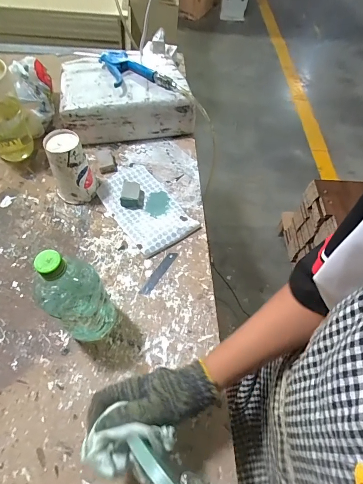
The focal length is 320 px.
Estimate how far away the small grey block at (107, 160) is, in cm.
69.4
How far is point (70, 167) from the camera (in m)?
0.58
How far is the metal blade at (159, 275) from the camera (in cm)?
56.9
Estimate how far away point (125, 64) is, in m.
0.69
